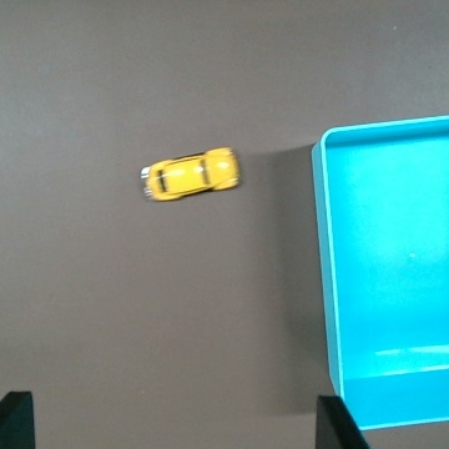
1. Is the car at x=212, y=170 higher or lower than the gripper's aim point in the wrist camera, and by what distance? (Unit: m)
Roughly 0.081 meters up.
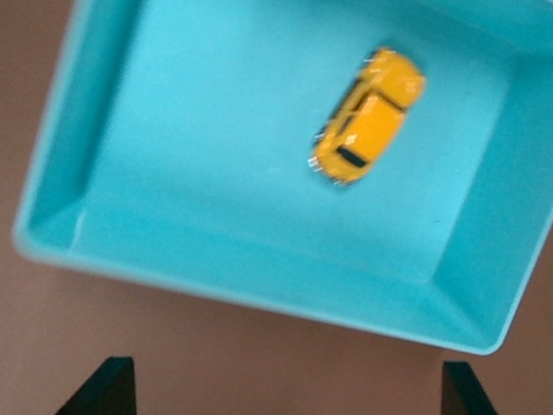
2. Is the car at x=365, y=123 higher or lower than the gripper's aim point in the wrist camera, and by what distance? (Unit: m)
Roughly 0.075 meters up.
